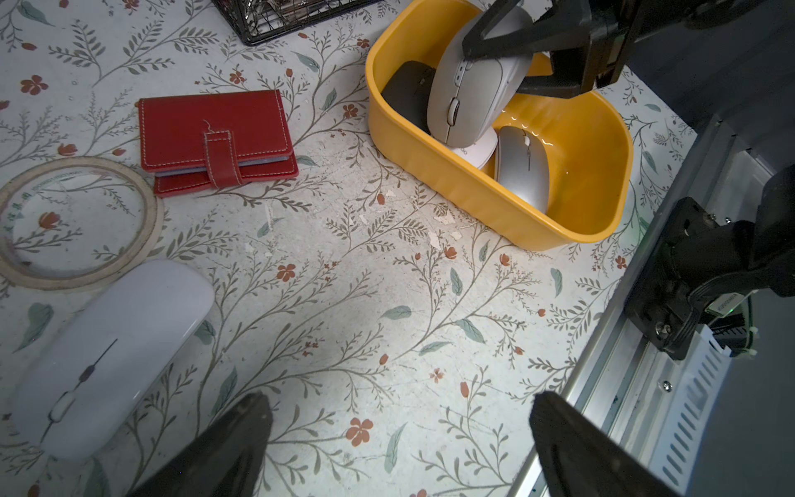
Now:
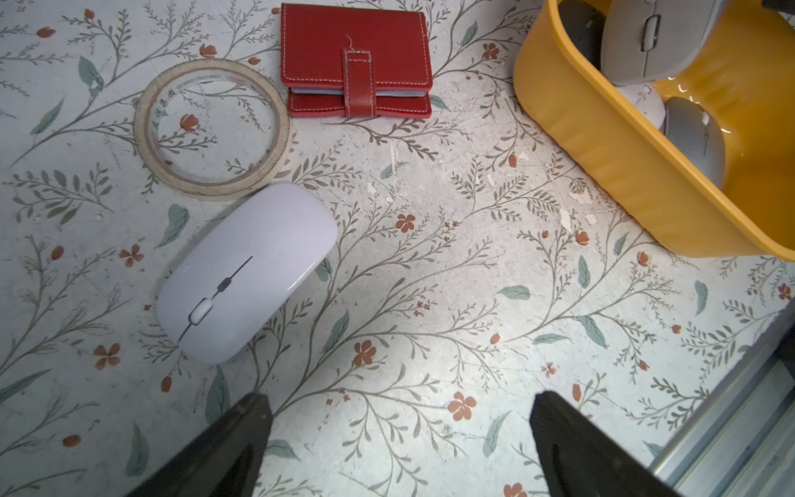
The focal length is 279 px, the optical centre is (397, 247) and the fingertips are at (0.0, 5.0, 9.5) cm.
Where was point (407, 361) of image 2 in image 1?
[300, 401]
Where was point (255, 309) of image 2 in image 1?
[125, 390]
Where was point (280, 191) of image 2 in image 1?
[148, 269]
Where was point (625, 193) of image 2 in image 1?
[473, 210]
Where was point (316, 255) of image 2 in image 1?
[190, 322]
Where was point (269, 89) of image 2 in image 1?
[133, 177]
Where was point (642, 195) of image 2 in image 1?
[484, 210]
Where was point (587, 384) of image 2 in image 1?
[473, 379]
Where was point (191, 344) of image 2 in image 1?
[56, 443]
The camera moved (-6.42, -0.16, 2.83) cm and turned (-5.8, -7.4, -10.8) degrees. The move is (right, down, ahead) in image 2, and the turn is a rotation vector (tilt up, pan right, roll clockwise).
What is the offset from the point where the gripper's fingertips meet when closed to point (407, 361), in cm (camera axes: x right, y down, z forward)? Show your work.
Same point in image 1: (300, 401)
Lens distortion: small
Without the rotation = (300, 401) rotated by (5.8, 7.4, 10.8) degrees = (320, 345)
Shift in x = 320 − 407 = -87 px
Pixels from centre = 320 − 397 = -77 px
Depth = (focal length × move right − pixels from centre × move ahead) / shift = (279 × (-6.42) − (-77) × 2.83) / (-87) = (-1791.18 − (-217.91)) / (-87) = -1573.27 / (-87) = 18.1 cm
Right of the camera ≈ 0.7 cm
Down from the camera ≈ 6.9 cm
Offset = (right, down, depth) − fingertips = (0.7, 6.9, 18.1) − (0.0, 5.0, 9.5) = (0.7, 1.9, 8.6) cm
Between the fingers? no
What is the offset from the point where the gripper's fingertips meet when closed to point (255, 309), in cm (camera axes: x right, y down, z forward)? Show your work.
Same point in image 1: (125, 390)
Lens distortion: small
Without the rotation = (125, 390) rotated by (5.8, 7.4, 10.8) degrees = (179, 301)
Shift in x = 179 − 255 = -76 px
Pixels from centre = 179 − 397 = -218 px
Depth = (focal length × move right − pixels from centre × move ahead) / shift = (279 × (-6.42) − (-218) × 2.83) / (-76) = (-1791.18 − (-616.94)) / (-76) = -1174.24 / (-76) = 15.5 cm
Right of the camera ≈ -7.9 cm
Down from the camera ≈ 3.2 cm
Offset = (right, down, depth) − fingertips = (-7.9, 3.2, 15.5) − (0.0, 5.0, 9.5) = (-7.9, -1.8, 6.0) cm
Between the fingers? no
